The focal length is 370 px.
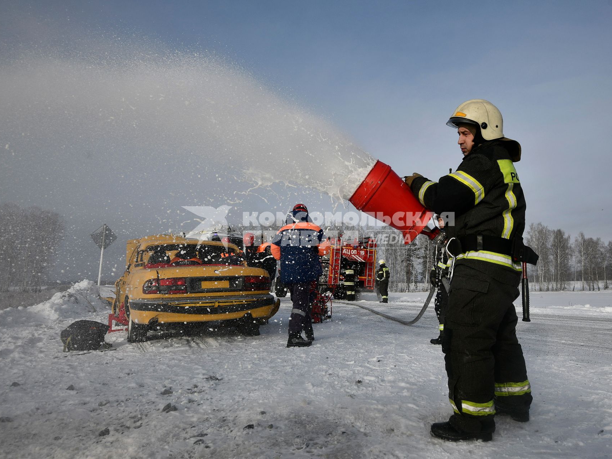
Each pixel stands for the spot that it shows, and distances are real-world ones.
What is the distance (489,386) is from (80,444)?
7.51 ft

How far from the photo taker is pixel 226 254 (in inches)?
253

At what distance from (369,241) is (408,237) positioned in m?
13.0

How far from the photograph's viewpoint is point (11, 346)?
450cm

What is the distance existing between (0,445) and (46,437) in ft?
0.65

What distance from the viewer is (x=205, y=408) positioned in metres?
2.56

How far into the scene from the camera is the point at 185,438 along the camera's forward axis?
6.89ft

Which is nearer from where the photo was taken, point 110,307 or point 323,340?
point 323,340

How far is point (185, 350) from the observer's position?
15.0 feet

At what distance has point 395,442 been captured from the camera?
2036 millimetres

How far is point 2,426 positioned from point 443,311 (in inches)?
167

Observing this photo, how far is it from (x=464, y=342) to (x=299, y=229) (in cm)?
319

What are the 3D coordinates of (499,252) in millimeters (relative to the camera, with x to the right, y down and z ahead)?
(1171, 138, 2207)

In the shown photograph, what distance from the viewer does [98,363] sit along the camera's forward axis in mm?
3829

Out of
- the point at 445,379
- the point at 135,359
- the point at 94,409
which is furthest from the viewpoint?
the point at 135,359

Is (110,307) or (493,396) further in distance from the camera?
(110,307)

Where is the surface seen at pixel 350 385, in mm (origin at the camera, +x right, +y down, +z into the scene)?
(374, 1300, 3082)

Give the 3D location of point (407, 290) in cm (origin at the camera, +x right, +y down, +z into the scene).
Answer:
(1001, 598, 3615)

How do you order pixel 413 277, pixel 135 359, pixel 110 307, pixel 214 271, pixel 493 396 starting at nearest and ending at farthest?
pixel 493 396 < pixel 135 359 < pixel 214 271 < pixel 110 307 < pixel 413 277

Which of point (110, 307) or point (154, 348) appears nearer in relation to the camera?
point (154, 348)

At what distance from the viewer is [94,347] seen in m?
4.68

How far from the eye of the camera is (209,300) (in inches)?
194

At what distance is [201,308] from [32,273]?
26.7 meters
